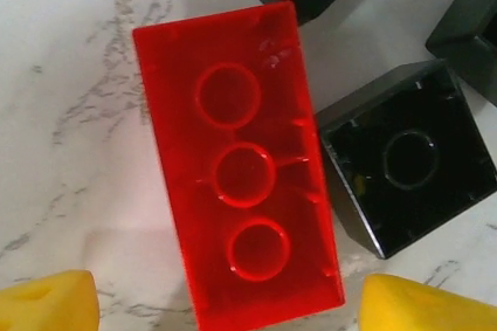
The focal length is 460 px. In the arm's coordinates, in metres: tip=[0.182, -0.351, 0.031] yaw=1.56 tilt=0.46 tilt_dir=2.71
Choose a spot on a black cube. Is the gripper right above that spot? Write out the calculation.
Black cube: at (407, 160)
Where the gripper would land: (228, 295)
Offset right in the image ≈ 0.039 m
Offset up in the image ≈ 0.027 m
Image right, in the arm's axes = (cos(yaw), sin(yaw)) = (cos(1.56), sin(1.56)) = (0.011, 1.000)
Image up, in the arm's axes = (-sin(yaw), cos(yaw)) = (-1.000, 0.011)
Move = offset right × image right + offset up × image up = 0.039 × (0.011, 1.000) + 0.027 × (-1.000, 0.011) = (-0.027, 0.039) m
Goal = tip + move = (0.182, -0.351) + (-0.027, 0.039) = (0.155, -0.312) m
Length of the move = √((-0.027)² + 0.039²) = 0.047 m
Lined up (within 0.02 m)? 0.047 ≥ 0.02, so no
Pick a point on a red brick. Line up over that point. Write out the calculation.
Red brick: at (237, 172)
Where the gripper would land: (228, 295)
Offset right in the image ≈ 0.002 m
Offset up in the image ≈ 0.026 m
Image right, in the arm's axes = (cos(yaw), sin(yaw)) = (cos(1.56), sin(1.56)) = (0.011, 1.000)
Image up, in the arm's axes = (-sin(yaw), cos(yaw)) = (-1.000, 0.011)
Move = offset right × image right + offset up × image up = 0.002 × (0.011, 1.000) + 0.026 × (-1.000, 0.011) = (-0.026, 0.002) m
Goal = tip + move = (0.182, -0.351) + (-0.026, 0.002) = (0.156, -0.349) m
Length of the move = √((-0.026)² + 0.002²) = 0.026 m
Lined up before moving (within 0.02 m)? 0.026 ≥ 0.02, so no
